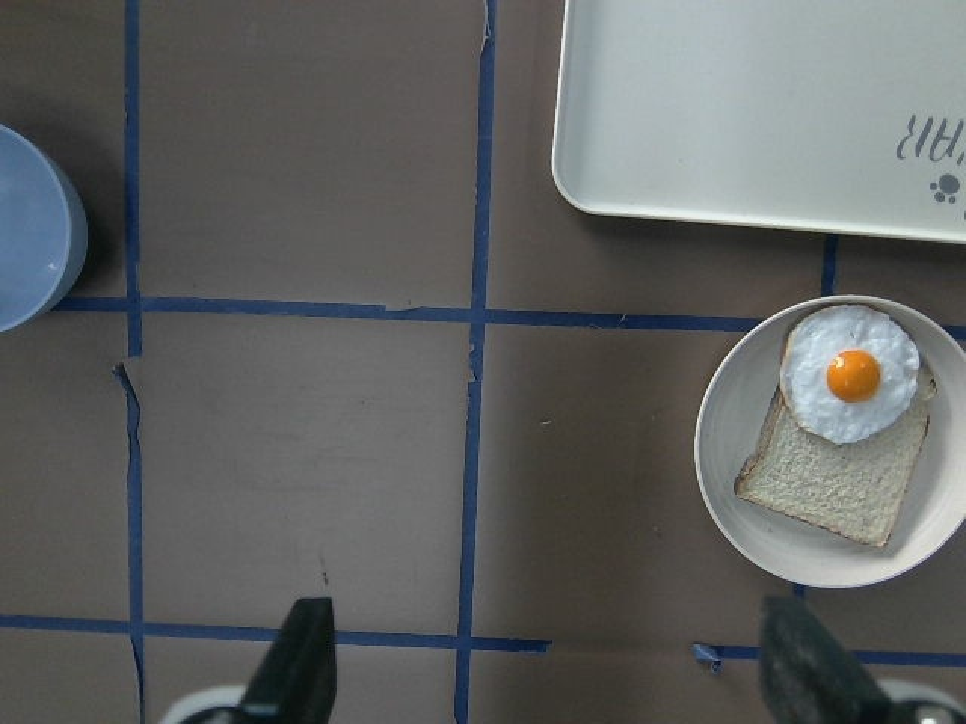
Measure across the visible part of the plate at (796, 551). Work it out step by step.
Physical span: about 19.7 cm
Opposite edges: (830, 297), (830, 587)
Span in pixels = 587 - 297 = 290 px
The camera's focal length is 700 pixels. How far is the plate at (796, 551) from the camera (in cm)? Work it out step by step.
Distance = focal length * physical span / span in pixels = 700 * 19.7 / 290 = 47.6 cm
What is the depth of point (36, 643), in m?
0.513
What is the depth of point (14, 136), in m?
0.436
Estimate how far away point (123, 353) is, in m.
0.492
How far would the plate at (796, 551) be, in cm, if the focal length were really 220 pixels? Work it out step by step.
Distance = focal length * physical span / span in pixels = 220 * 19.7 / 290 = 14.9 cm
